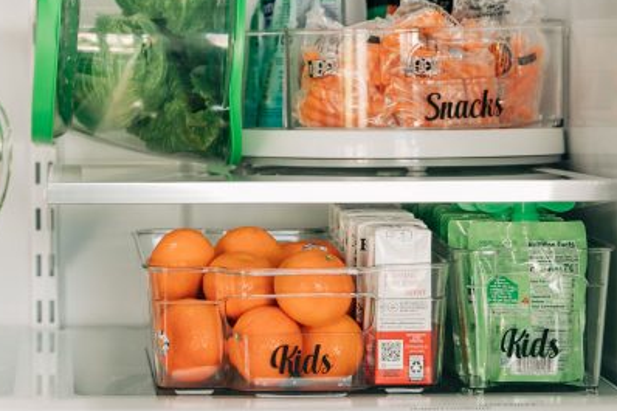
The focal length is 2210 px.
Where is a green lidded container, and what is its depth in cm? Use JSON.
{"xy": [146, 42], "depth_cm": 146.5}
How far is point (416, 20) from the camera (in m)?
1.460
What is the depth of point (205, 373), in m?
1.444
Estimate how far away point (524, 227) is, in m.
1.441
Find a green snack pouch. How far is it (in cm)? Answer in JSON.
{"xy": [524, 301], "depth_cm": 143.9}
